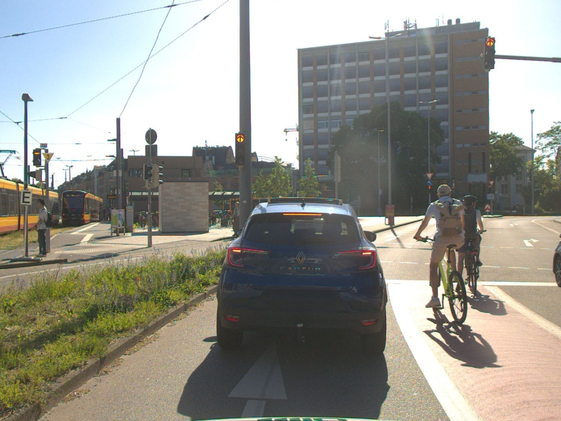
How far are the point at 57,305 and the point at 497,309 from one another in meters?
6.30

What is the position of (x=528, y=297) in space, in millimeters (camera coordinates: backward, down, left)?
(-9741, 1410, -4230)

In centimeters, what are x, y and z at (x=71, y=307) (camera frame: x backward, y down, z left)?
(-748, 122, 278)

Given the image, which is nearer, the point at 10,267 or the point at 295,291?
the point at 295,291

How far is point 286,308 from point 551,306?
5388 mm

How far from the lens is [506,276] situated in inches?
494

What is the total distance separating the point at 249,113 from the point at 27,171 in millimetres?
6904

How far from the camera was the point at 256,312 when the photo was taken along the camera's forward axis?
5.56 m

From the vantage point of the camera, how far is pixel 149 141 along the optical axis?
22870 millimetres

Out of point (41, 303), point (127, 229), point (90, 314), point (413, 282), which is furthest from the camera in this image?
point (127, 229)

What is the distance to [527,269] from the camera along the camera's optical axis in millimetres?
13841

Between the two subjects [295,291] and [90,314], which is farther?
[90,314]

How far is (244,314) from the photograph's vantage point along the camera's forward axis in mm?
5591

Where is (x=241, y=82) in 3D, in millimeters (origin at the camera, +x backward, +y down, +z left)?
(-14900, -3201, 1029)

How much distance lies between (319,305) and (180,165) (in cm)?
6620

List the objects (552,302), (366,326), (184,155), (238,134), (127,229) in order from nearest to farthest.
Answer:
(366,326) → (552,302) → (238,134) → (127,229) → (184,155)

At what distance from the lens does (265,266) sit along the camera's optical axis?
18.4 ft

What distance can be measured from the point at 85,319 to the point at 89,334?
752 millimetres

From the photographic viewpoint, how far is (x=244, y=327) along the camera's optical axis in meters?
5.65

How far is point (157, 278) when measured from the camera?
926cm

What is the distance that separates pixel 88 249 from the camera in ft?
68.9

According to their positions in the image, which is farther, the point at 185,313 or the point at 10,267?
the point at 10,267

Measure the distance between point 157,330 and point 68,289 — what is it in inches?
87.6
